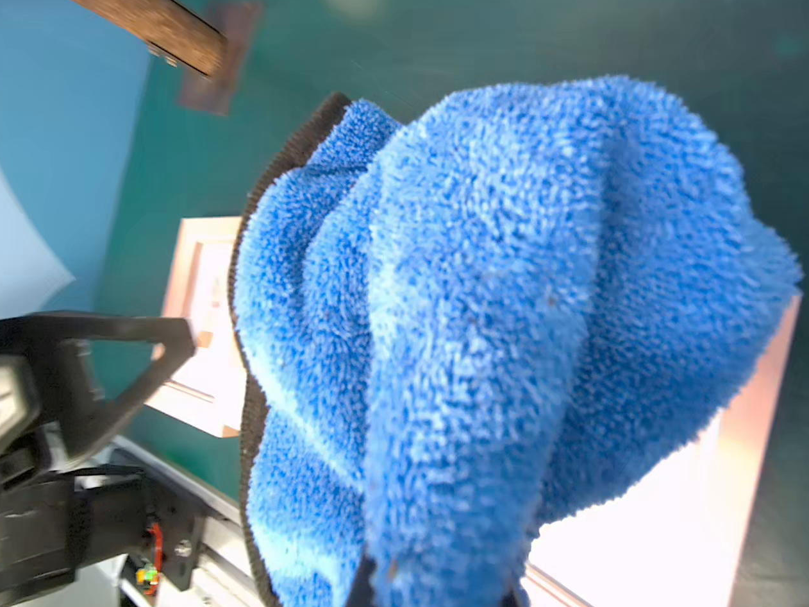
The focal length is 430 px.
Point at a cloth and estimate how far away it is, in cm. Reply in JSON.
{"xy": [496, 317], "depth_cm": 6.7}
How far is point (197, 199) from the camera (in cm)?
52.6
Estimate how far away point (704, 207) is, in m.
0.071
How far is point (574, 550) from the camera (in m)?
0.235
